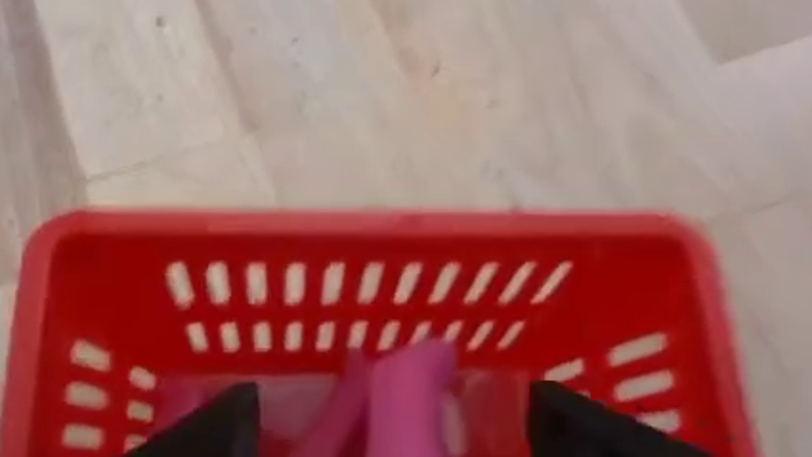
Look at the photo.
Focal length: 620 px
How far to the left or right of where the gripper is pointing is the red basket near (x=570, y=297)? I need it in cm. Right 3.5 cm.
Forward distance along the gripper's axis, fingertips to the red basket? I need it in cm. Around 1.5 cm.
